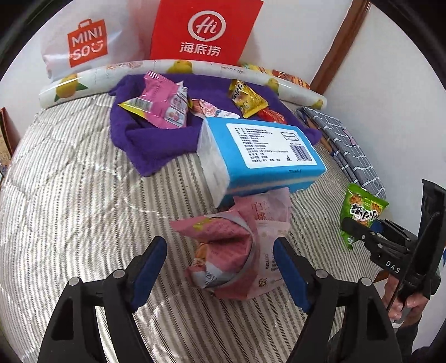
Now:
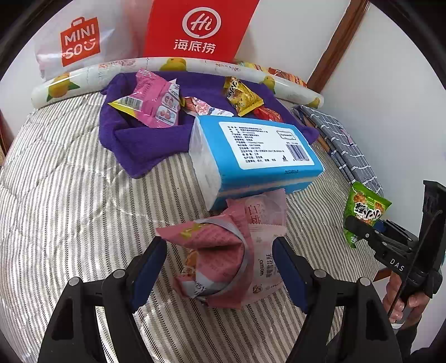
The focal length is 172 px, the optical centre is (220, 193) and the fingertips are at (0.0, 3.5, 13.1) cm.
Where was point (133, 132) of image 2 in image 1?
[144, 132]
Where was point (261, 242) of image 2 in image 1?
[266, 236]
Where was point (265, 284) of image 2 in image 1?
[270, 278]
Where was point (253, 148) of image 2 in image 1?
[259, 149]
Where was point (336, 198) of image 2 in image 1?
[338, 198]
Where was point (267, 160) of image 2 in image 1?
[272, 159]
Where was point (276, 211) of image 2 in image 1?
[280, 208]
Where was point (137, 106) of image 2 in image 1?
[146, 108]
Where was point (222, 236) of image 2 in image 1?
[232, 228]
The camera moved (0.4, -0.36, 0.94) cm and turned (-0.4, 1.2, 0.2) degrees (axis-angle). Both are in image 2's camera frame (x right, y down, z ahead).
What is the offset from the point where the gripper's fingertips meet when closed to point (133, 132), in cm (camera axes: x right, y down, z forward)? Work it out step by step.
Match in image 1: (144, 132)
Lens distortion: too large to triangulate
Depth ~ 15.5 cm
Right of the camera ~ -9.1 cm
Down from the camera ~ -6.5 cm
From the fingertips = (right, down, depth) - fingertips = (-9.1, -6.5, 15.5) - (0.0, 3.5, 13.1) = (-9.1, -10.0, 2.4) cm
Would closing now pinch that exact spot? no
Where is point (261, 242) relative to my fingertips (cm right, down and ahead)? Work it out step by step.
Match in image 1: (266, 236)
Lens distortion: small
Corrected for the turn = (266, 236) rotated by (0.4, -1.2, -0.2) degrees = (262, 234)
Disparity in y = 234 - 242 = -8 px, too small to triangulate
Depth ~ 14.3 cm
Right of the camera ~ 3.6 cm
Down from the camera ~ 4.2 cm
From the fingertips = (right, down, depth) - fingertips = (3.6, 4.2, 14.3) - (0.0, 3.5, 13.1) = (3.6, 0.7, 1.2) cm
Would closing now pinch that exact spot? maybe
